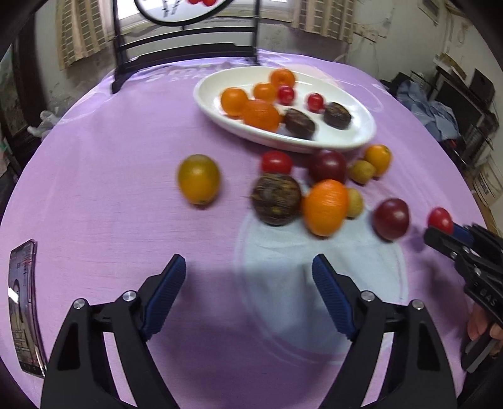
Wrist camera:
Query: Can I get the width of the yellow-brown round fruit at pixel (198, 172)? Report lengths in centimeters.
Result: 3.3 centimeters
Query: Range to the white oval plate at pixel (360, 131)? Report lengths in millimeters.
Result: 219 millimeters
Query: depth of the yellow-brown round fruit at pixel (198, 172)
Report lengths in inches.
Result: 5.5 inches
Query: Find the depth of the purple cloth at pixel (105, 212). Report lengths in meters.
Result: 0.148 meters
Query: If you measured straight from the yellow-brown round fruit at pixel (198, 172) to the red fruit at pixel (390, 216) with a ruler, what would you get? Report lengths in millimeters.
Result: 163 millimeters
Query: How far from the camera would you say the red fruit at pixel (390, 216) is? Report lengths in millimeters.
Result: 134 millimeters
